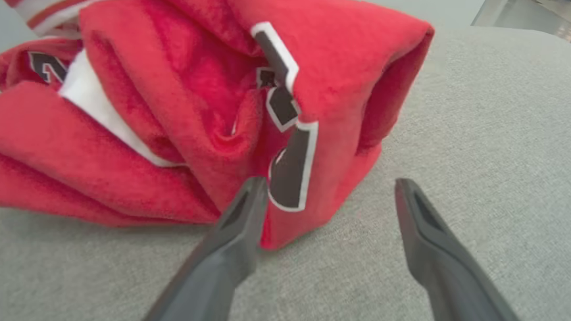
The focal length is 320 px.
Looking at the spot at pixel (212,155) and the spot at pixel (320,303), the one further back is the spot at pixel (320,303).
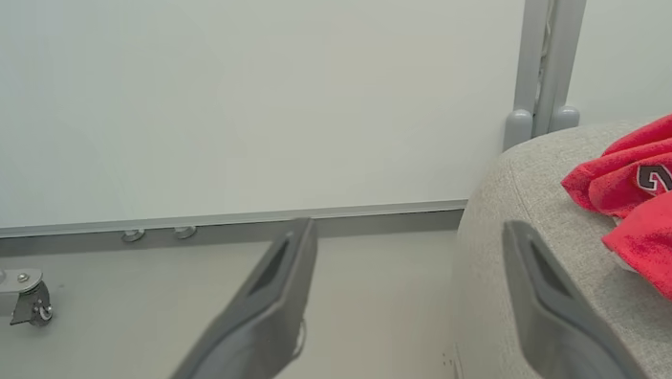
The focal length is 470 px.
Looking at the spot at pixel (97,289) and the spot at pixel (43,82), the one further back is the spot at pixel (97,289).
